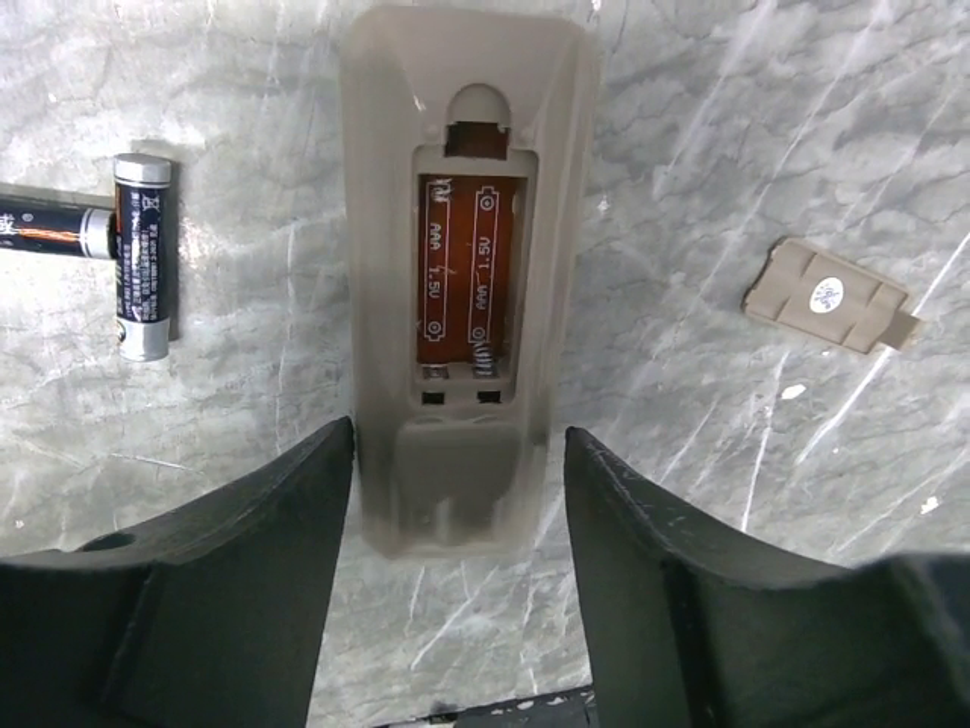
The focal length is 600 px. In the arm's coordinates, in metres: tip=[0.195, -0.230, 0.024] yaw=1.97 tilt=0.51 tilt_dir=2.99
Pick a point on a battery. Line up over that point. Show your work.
Battery: at (143, 175)
Spot straight below the gripper: (459, 438)
Error right in the image ≈ -0.060 m
Error up in the image ≈ 0.064 m
Image right, in the arm's axes = (cos(yaw), sin(yaw)) = (cos(1.97), sin(1.97)) = (-0.389, 0.921)
Image up, in the arm's axes = (-sin(yaw), cos(yaw)) = (-0.921, -0.389)
Move = error right · image right + error up · image up = -0.060 · (-0.389, 0.921) + 0.064 · (-0.921, -0.389) = (-0.036, -0.080) m
New position = tip + move = (0.195, -0.230) + (-0.036, -0.080) = (0.159, -0.310) m
Length of the move = √((-0.036)² + (-0.080)²) = 0.088 m
Lined up before the move (within 0.02 m)? 0.088 ≥ 0.02, so no
